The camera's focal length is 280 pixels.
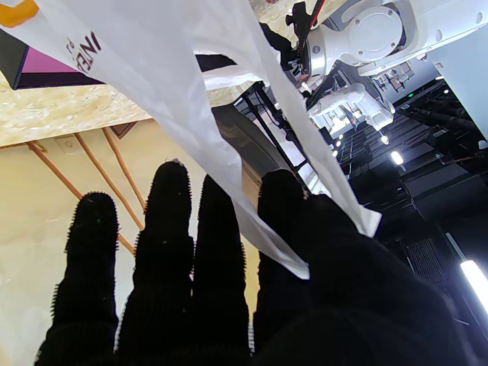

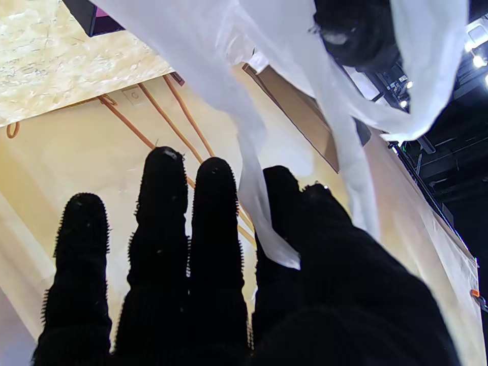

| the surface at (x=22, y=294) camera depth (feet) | 1.0 |
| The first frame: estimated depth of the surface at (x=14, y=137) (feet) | 1.4 |
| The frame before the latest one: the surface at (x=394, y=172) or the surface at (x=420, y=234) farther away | surface at (x=394, y=172) |
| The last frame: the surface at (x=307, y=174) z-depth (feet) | 2.2 |
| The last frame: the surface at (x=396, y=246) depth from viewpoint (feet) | 2.4 |
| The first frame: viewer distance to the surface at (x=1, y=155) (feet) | 1.4 |
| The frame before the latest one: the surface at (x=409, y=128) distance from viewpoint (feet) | 11.8 |
